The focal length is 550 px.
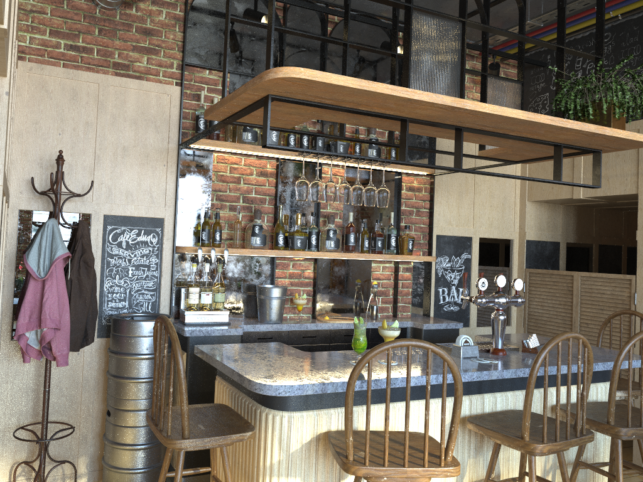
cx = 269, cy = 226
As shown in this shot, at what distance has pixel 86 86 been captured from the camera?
3428 mm

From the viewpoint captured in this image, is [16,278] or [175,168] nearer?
[16,278]

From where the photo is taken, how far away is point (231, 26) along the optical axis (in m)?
3.83

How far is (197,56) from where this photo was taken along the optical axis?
12.2ft

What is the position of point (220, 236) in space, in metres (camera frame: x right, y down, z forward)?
(-0.32, 0.06, 3.66)

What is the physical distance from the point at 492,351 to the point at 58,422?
2480 mm

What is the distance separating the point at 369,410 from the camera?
1.90 metres

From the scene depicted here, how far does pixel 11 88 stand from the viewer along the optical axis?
7.44 ft

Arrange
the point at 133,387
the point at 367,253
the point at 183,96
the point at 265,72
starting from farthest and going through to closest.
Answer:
1. the point at 367,253
2. the point at 183,96
3. the point at 133,387
4. the point at 265,72

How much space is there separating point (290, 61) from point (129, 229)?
5.51ft

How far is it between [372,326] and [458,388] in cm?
207

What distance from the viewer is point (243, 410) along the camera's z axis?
2414 millimetres

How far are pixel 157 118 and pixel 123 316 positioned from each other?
4.23 feet

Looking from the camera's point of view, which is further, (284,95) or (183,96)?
(183,96)

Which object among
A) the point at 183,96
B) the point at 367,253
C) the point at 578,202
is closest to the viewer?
the point at 183,96

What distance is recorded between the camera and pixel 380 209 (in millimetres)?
4332

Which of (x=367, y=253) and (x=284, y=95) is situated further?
(x=367, y=253)

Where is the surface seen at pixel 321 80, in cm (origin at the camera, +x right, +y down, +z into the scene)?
(20, -57, 213)

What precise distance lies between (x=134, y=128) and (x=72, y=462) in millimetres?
2100

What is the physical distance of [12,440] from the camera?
323 centimetres

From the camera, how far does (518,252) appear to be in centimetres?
493

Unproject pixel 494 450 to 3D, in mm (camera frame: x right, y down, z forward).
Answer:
(996, 989, 2439)

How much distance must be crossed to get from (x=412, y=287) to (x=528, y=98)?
2068 millimetres
